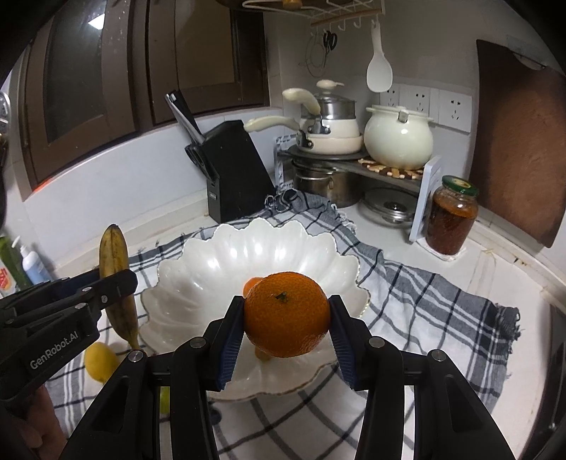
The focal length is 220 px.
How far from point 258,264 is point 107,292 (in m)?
0.264

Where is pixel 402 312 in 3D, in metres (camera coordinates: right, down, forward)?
(0.166, 0.100, 0.271)

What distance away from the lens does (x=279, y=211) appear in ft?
1.708

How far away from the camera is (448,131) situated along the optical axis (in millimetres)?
355

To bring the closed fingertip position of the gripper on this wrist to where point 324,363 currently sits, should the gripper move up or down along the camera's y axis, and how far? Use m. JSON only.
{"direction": "down", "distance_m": 0.074}

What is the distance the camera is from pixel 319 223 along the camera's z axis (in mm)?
467

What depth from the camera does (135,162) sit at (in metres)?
0.396

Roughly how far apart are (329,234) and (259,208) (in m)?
0.262

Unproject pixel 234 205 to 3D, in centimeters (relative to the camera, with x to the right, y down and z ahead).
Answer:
(-11.8, -8.7, 48.8)

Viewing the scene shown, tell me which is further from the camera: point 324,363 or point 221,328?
point 324,363

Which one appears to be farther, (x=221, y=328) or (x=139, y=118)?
(x=139, y=118)

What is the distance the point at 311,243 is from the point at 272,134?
359mm

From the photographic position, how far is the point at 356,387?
0.060 meters

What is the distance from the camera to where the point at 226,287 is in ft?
1.086

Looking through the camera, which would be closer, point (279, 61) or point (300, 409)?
point (300, 409)

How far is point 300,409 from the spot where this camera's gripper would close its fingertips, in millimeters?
151

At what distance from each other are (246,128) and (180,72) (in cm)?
30.7

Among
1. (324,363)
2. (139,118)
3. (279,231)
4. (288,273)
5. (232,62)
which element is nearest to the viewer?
(288,273)

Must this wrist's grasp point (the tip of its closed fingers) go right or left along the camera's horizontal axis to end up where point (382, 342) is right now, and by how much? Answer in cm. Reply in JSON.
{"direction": "right", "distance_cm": 3.6}

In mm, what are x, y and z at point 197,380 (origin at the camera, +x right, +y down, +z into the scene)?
(-27, 42, 53)

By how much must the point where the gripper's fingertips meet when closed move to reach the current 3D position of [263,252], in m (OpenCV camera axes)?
(-0.038, -0.021, 0.232)

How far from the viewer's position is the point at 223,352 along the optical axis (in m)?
0.070

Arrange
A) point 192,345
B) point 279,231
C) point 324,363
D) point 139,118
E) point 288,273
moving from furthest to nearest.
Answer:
point 139,118, point 279,231, point 324,363, point 288,273, point 192,345

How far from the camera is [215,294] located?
1.047 ft

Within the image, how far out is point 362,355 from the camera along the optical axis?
6.8 centimetres

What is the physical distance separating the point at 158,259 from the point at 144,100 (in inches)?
16.00

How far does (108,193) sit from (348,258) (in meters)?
0.532
